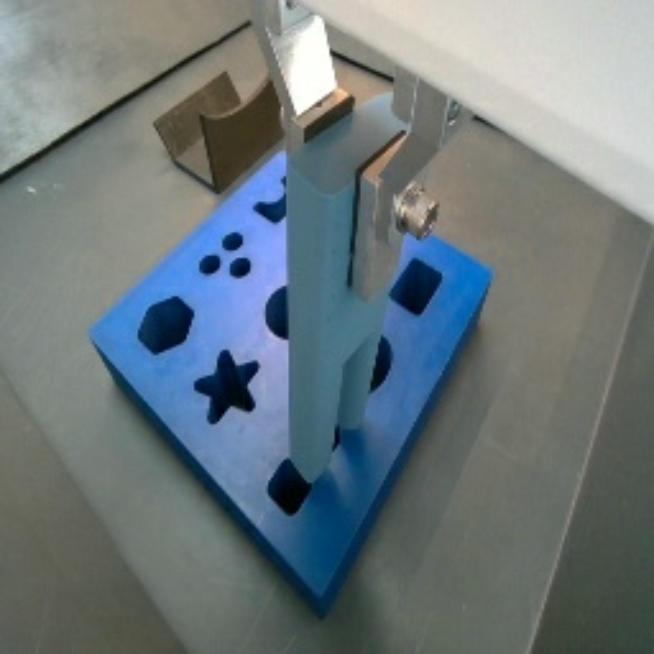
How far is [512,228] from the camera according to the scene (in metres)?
0.42

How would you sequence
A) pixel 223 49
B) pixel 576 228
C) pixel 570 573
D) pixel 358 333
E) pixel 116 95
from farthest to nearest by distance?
pixel 223 49 > pixel 116 95 > pixel 576 228 > pixel 570 573 > pixel 358 333

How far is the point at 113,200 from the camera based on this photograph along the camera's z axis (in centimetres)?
46.7

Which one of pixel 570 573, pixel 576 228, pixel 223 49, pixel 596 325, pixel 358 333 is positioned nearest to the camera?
pixel 358 333

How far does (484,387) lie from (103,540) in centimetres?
29.8

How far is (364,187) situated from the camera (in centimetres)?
11.5

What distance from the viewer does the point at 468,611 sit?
252 millimetres

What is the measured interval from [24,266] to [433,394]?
422mm

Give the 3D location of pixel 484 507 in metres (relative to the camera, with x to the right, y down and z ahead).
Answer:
(0.117, 0.095, 0.283)

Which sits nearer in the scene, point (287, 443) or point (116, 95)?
point (287, 443)

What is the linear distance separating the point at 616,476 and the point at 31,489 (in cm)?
39.0

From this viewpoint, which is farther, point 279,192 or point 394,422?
point 279,192

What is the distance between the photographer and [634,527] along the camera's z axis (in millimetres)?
221

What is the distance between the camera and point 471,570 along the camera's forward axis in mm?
263

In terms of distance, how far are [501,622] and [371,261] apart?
8.53 inches

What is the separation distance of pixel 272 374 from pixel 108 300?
0.685 feet

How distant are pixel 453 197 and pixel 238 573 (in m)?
0.36

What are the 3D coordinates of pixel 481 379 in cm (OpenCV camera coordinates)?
(13.6, 3.1, 33.4)

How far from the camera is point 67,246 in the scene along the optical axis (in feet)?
1.41

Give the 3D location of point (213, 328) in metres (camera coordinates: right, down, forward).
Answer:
(-0.080, -0.001, 0.304)

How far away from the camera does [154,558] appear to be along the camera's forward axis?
0.896 ft

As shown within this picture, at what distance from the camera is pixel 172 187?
0.48 meters

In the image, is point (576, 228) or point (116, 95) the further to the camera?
point (116, 95)
